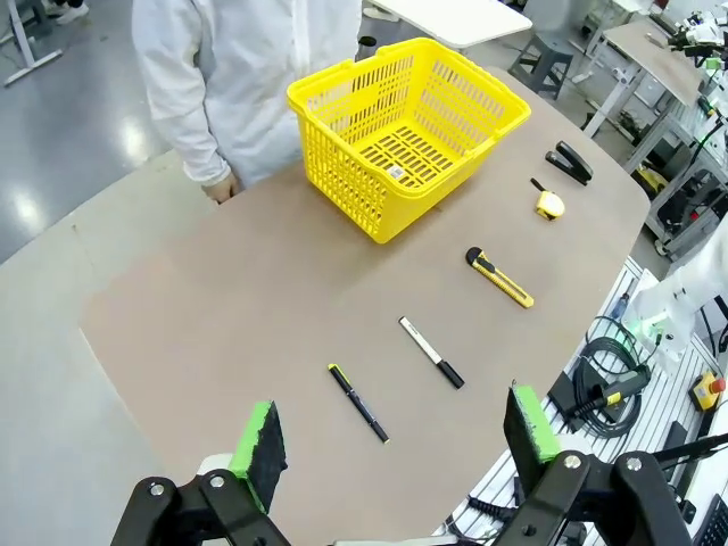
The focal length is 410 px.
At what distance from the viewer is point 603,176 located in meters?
0.892

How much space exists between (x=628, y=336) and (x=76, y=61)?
3315 millimetres

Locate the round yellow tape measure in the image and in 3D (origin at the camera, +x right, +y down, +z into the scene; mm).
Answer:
(548, 204), at (374, -149, 765)

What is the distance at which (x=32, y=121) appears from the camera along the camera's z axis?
177.4 centimetres

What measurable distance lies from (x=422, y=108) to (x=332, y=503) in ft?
2.368

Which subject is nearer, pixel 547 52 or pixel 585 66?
pixel 547 52

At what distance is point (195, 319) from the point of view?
56.6cm

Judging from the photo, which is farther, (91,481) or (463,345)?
(91,481)

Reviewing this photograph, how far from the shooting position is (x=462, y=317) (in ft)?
2.105

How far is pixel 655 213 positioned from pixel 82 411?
9.709 ft

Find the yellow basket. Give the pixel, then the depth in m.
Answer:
(410, 130), 0.812 m

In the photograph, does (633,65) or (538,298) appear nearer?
(538,298)

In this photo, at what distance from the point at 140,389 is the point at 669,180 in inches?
112.30

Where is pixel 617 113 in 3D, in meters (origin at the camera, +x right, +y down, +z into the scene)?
(1.961, -1.274, 2.581)

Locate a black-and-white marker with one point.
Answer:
[431, 352]

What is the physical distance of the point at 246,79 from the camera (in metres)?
0.693

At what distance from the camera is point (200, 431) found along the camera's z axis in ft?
1.625

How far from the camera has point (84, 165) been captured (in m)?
1.701

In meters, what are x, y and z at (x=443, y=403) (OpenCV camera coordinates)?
(0.116, 0.182, 0.573)

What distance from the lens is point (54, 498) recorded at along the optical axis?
101.3 centimetres
